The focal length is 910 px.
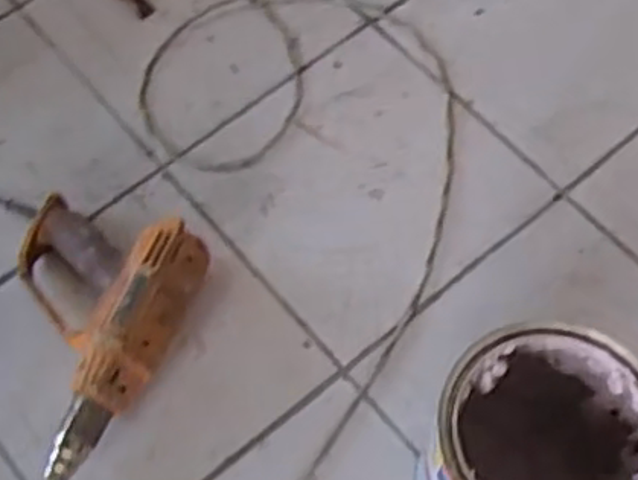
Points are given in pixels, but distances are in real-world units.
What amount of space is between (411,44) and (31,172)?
1.517 feet

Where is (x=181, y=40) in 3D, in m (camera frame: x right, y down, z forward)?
(-0.164, -0.239, 1.086)

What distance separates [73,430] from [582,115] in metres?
0.636

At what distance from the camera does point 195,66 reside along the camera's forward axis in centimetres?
107.4

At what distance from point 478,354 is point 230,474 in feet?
0.952

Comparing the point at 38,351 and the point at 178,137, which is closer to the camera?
the point at 38,351

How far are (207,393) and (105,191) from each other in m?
0.269

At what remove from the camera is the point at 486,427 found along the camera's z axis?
854 mm

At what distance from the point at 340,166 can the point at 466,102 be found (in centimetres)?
16.4

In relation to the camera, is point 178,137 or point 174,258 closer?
point 174,258

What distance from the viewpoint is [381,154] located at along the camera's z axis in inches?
39.66

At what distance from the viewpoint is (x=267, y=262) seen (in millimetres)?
946

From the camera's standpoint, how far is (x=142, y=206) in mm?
995

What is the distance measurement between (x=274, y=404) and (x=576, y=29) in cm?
56.9

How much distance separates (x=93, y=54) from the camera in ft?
3.540

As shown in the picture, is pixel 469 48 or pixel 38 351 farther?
pixel 469 48

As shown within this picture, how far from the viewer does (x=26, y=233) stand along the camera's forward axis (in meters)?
0.953

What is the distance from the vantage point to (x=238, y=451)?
33.58 inches

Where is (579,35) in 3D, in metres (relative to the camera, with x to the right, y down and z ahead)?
(0.304, -0.238, 1.077)

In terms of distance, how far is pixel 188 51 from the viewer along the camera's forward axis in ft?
3.552

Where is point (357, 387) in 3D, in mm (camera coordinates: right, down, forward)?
(37, 144, 879)
